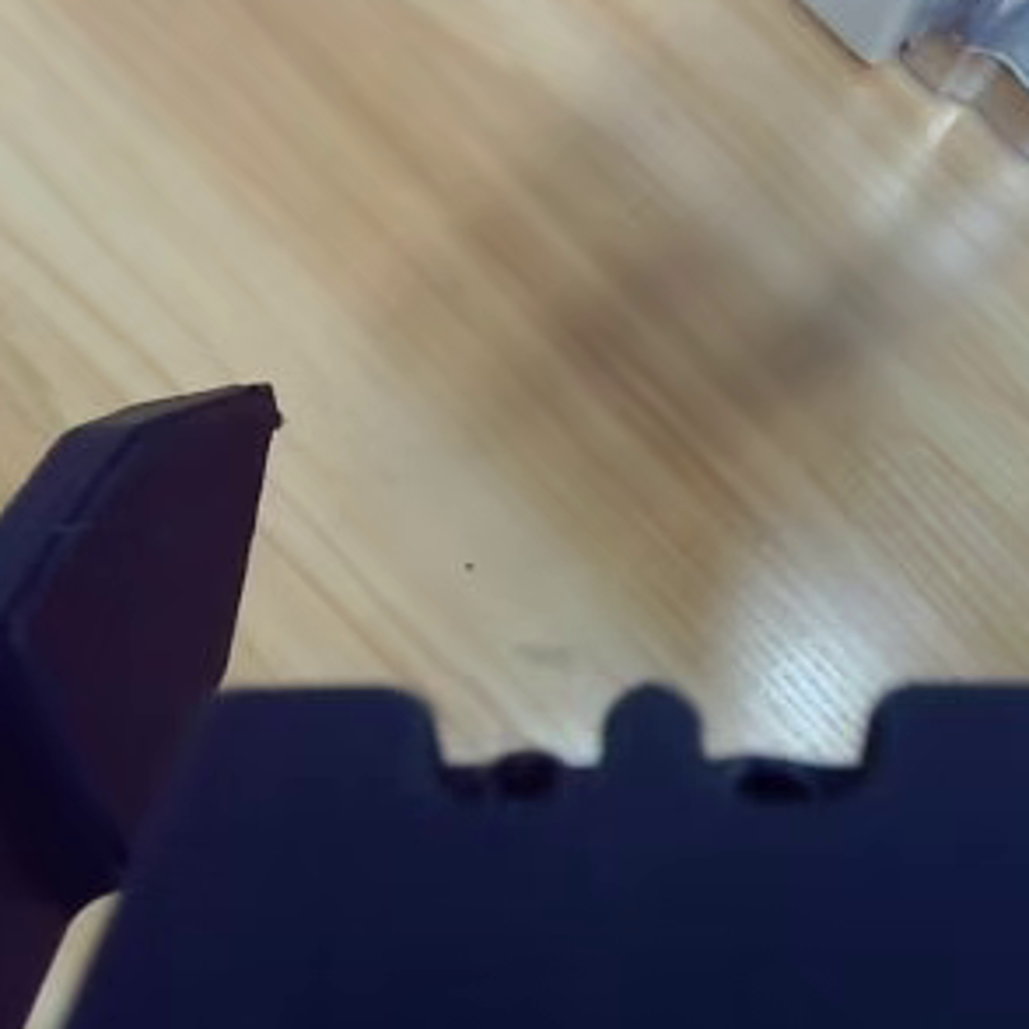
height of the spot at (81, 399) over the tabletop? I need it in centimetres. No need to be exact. 0 cm
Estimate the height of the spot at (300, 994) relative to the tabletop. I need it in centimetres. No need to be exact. 20 cm
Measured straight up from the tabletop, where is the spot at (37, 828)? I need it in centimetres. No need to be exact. 17 cm
